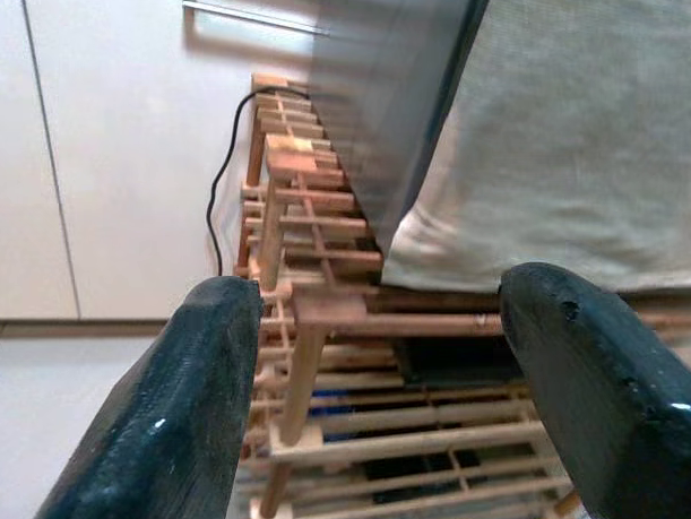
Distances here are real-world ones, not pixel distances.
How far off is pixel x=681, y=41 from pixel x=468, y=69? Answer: Just about 0.124 metres.
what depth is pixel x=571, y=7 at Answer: It's 0.234 metres away.
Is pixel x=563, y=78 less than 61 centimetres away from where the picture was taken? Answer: Yes
